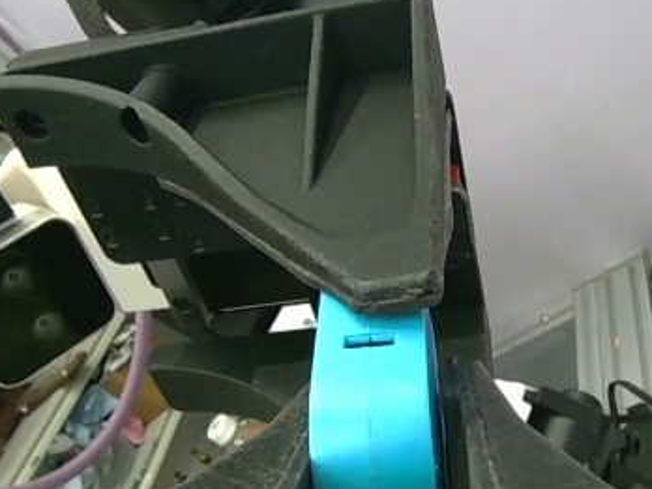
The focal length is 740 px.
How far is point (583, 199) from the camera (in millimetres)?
713

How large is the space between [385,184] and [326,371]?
1.47 inches

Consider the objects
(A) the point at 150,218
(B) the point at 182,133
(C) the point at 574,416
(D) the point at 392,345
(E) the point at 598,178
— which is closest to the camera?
(D) the point at 392,345

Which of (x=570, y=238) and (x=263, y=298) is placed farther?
(x=570, y=238)

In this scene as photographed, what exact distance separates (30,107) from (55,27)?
0.622 metres

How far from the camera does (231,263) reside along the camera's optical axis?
0.229 m

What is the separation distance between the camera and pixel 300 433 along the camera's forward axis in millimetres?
103

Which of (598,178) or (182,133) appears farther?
(598,178)

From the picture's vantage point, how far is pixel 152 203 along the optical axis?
0.656 feet

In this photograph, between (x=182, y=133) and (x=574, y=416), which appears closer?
(x=182, y=133)

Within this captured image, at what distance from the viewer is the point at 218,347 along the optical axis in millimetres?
220

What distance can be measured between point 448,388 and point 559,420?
0.408 meters

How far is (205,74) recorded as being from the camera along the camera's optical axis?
169 millimetres

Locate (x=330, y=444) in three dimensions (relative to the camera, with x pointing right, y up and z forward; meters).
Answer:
(0.001, -0.026, 0.096)

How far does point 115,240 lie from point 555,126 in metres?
0.544

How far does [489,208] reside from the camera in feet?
2.460

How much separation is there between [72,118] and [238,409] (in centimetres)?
9.2

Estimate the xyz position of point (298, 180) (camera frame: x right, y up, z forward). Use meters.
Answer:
(-0.005, 0.011, 0.135)

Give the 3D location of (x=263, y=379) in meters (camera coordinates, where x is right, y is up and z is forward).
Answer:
(-0.017, -0.037, 0.203)

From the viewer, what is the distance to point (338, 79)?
15.8cm

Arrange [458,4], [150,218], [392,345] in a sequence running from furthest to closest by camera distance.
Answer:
1. [458,4]
2. [150,218]
3. [392,345]

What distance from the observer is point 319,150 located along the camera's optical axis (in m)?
0.140
